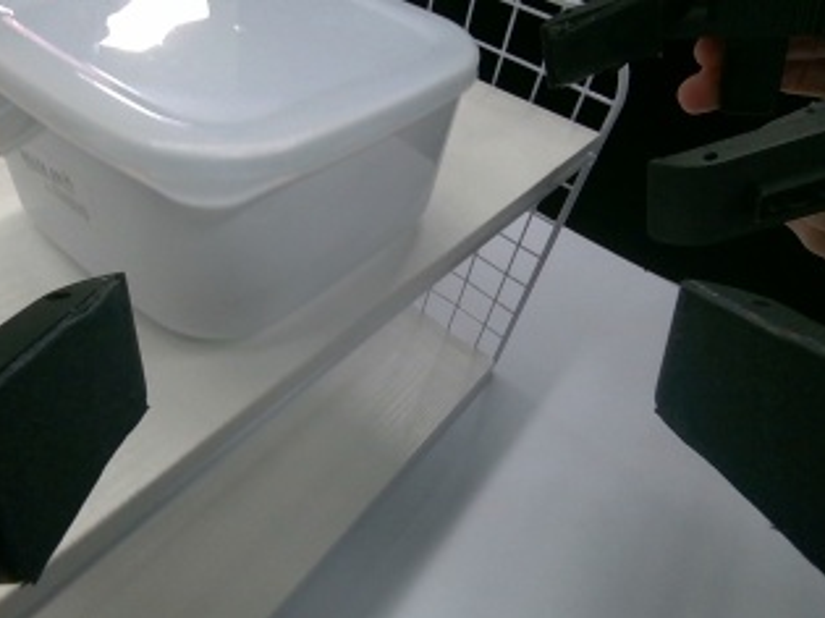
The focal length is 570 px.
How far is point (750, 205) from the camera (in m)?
0.13
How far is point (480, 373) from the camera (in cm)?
41.2
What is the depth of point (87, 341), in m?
0.07
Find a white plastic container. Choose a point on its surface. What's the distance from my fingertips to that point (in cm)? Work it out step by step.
Where the fingertips would meet: at (412, 324), depth ≈ 11.2 cm
White plastic container: at (223, 129), depth ≈ 11.7 cm
Forward = object depth − fingertip depth = 11.7 − 11.2 = 0.5 cm
Right of the fingertips ≈ -3.8 cm
Down from the fingertips ≈ -4.0 cm
Straight-line distance = √(forward² + right² + down²) = √(0.5² + (-3.8)² + (-4.0)²) = 5.5 cm
